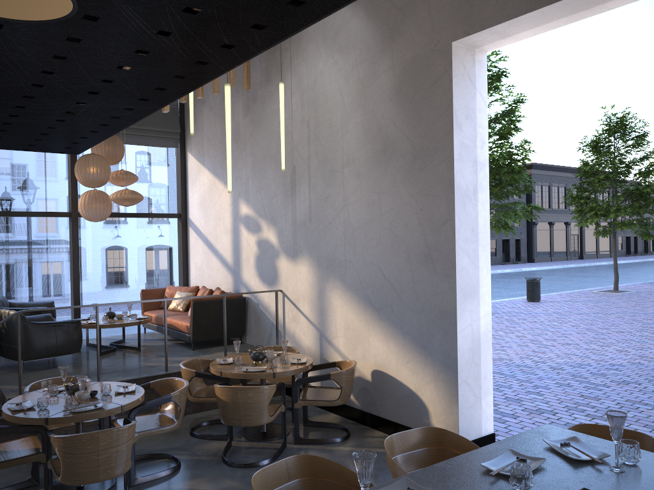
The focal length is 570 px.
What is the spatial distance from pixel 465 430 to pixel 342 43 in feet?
14.1

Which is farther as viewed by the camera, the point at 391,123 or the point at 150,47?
the point at 391,123

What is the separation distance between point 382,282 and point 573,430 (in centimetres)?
334

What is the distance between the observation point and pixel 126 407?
14.9 ft

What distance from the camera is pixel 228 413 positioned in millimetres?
5096

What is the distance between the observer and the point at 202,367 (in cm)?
638

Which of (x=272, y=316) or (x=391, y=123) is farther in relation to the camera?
(x=272, y=316)

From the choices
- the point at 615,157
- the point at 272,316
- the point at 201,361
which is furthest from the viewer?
the point at 615,157

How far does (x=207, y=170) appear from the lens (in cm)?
938

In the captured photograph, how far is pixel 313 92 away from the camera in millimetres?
6888

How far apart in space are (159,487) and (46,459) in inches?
37.1

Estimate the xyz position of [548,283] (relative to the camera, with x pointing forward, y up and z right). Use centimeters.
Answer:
(2652, -181, 1036)

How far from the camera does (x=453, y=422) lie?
522 centimetres

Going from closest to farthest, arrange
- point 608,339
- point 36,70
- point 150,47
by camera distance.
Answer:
point 150,47 < point 36,70 < point 608,339

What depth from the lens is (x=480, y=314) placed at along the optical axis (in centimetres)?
536

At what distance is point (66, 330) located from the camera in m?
6.95

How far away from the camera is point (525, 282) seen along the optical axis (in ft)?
90.3

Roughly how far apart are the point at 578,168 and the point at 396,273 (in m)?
18.2

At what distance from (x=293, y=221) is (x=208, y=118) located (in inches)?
121

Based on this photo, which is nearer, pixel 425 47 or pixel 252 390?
pixel 252 390

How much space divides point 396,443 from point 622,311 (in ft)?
48.8

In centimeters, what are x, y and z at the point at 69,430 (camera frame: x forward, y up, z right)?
(595, -196, -270)

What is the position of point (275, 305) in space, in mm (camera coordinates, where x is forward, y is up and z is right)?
(7566, -815, -687)
